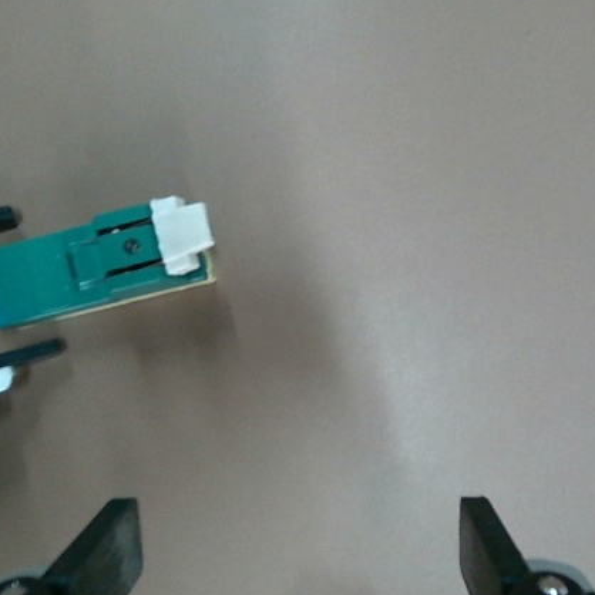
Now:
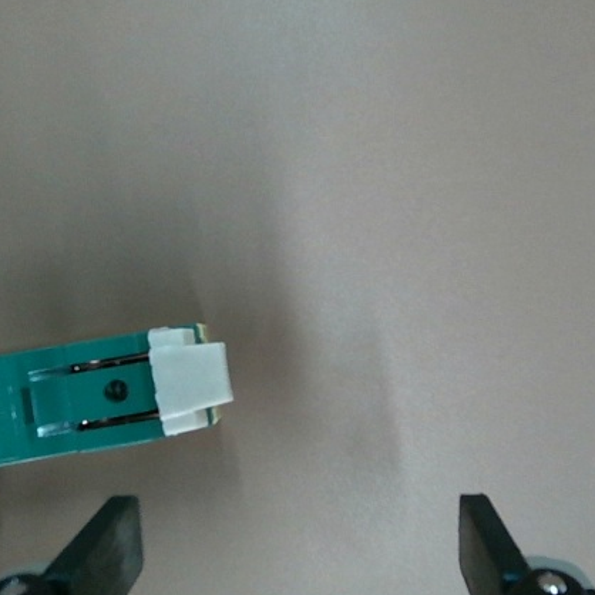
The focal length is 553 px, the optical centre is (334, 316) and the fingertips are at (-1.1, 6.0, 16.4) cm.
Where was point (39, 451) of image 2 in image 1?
[83, 300]
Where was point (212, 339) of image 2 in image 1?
[196, 201]
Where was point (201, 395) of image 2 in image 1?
[191, 241]
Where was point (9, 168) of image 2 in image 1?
[43, 101]
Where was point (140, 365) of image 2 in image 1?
[147, 227]
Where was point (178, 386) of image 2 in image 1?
[174, 237]
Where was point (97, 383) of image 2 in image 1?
[118, 242]
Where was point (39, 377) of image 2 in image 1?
[77, 248]
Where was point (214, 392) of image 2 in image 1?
[200, 238]
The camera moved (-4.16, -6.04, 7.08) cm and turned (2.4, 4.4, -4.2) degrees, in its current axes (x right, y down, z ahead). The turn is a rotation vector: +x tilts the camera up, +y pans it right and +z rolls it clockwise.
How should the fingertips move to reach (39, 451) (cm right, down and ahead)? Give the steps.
Match in image 1: (83, 300)
Lens distortion: small
With the camera's turn undone = (83, 300) rotated by (-2.4, -4.4, 4.2) degrees = (31, 302)
Disparity in y = 302 - 451 = -149 px
Pixels from centre = 302 - 316 = -14 px
Depth = (focal length * move down - pixels from centre * move ahead) / disparity = (553 * (-6.04) - (-14) * 7.08) / (-149) = (-3340.12 - (-99.12)) / (-149) = -3241 / (-149) = 21.8 cm
Right of the camera ≈ -11.8 cm
Down from the camera ≈ 5.4 cm
Offset = (right, down, depth) - fingertips = (-11.8, 5.4, 21.8) - (-1.1, 6.0, 16.4) = (-10.7, -0.6, 5.4) cm
Is that point where the fingertips would close? no
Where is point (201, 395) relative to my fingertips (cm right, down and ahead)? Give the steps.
Match in image 1: (191, 241)
Lens distortion: small
With the camera's turn undone = (191, 241) rotated by (-2.4, -4.4, 4.2) degrees = (151, 251)
Disparity in y = 251 - 395 = -144 px
Pixels from centre = 251 - 316 = -65 px
Depth = (focal length * move down - pixels from centre * move ahead) / disparity = (553 * (-6.04) - (-65) * 7.08) / (-144) = (-3340.12 - (-460.2)) / (-144) = -2879.92 / (-144) = 20.0 cm
Right of the camera = (x - centre x) * depth / focal length = (201 - 334) * 20.0 / 553 = -4.8 cm
Down from the camera = (y - centre y) * depth / focal length = (395 - 316) * 20.0 / 553 = 2.9 cm
Offset = (right, down, depth) - fingertips = (-4.8, 2.9, 20.0) - (-1.1, 6.0, 16.4) = (-3.7, -3.1, 3.6) cm
Is that point where the fingertips would close? no
